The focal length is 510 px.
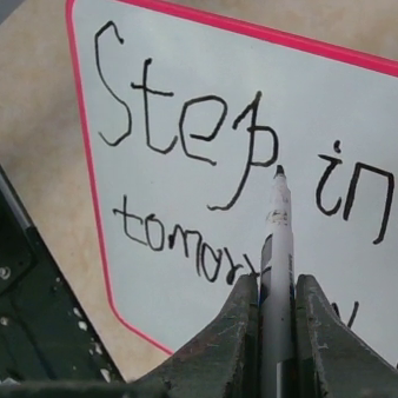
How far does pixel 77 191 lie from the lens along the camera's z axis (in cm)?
61.8

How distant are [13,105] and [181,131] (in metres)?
0.448

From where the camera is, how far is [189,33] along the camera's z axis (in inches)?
11.65

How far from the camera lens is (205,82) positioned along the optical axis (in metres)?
0.304

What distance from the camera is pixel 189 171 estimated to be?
346 millimetres

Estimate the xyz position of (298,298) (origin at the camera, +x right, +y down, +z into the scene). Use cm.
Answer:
(2.3, 2.3, 11.5)

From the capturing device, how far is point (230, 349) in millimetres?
87

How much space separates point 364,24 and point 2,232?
18.49 inches

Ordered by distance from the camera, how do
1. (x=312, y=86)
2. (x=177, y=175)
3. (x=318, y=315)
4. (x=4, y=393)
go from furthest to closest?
(x=177, y=175) > (x=312, y=86) > (x=318, y=315) > (x=4, y=393)

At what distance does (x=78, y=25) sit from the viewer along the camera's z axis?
0.356 m

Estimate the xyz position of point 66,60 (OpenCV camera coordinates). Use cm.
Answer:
(-16.3, -17.5, 69.3)

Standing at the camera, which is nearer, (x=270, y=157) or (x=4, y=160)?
(x=270, y=157)

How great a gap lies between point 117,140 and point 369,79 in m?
0.204

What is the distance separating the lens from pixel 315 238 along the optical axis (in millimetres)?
295

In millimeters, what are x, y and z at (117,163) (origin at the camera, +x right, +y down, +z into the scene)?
(-58, -26, 394)

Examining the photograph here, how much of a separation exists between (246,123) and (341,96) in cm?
6.6

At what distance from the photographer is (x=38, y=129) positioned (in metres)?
0.678

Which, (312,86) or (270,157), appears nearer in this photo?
(312,86)

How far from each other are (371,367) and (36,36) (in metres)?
0.744

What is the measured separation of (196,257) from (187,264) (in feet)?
0.043

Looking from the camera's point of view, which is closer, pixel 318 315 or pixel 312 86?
pixel 318 315

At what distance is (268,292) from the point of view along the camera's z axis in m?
0.119

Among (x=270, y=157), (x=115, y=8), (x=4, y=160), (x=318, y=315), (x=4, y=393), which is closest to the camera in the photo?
(x=4, y=393)
